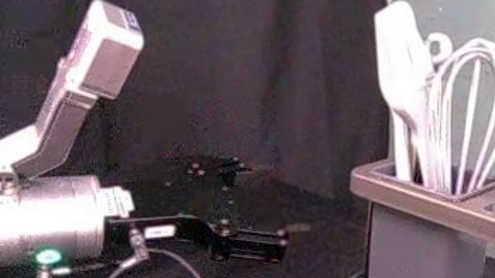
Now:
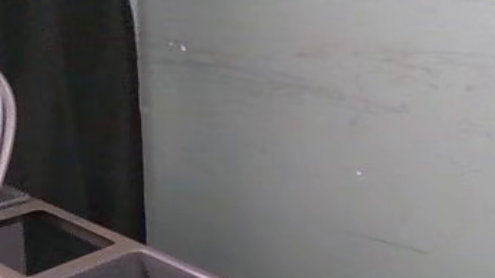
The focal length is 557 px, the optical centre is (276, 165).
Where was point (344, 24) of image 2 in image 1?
out of view
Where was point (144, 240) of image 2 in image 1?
hidden
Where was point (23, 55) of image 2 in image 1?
[290, 56]
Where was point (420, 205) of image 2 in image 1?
out of view
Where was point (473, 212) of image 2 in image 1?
out of view
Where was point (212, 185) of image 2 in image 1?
hidden
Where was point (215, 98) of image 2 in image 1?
hidden
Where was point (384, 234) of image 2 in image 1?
out of view
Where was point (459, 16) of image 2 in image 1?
out of view
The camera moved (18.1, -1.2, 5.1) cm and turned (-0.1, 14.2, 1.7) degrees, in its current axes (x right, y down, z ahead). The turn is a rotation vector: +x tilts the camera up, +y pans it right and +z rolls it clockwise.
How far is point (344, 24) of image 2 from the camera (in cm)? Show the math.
Same point in image 1: out of view, so can't triangulate
Depth ≈ 73.3 cm
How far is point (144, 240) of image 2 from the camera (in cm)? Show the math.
Same point in image 1: hidden, so can't triangulate
Depth ≈ 103.6 cm
